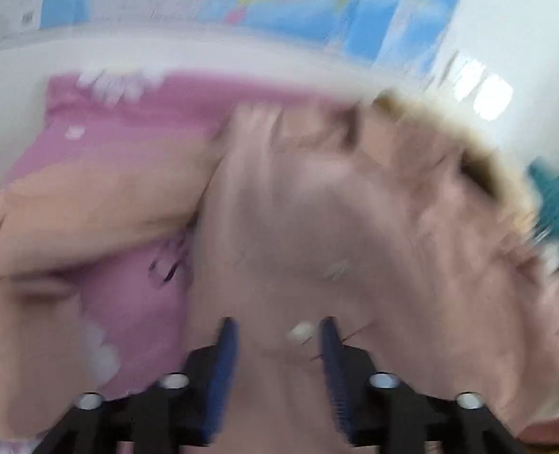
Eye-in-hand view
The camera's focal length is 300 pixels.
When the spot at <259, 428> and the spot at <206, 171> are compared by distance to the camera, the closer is the spot at <259, 428>.
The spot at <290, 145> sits 41 centimeters from the camera.
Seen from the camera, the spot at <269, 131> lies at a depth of 40 centimeters.
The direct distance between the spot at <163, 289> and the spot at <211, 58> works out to 41 centimeters.
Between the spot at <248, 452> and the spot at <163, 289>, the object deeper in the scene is the spot at <163, 289>.
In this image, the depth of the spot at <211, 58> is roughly 44 centimeters.
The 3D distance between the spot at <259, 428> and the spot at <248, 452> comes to 2 centimeters.
